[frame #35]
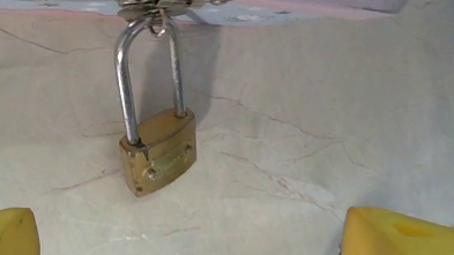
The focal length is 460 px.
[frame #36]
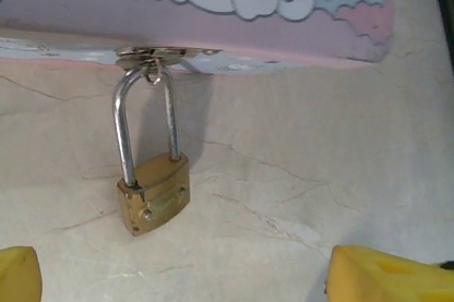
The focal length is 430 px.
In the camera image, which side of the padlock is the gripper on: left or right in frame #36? Right.
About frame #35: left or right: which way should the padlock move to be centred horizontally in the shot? Right.
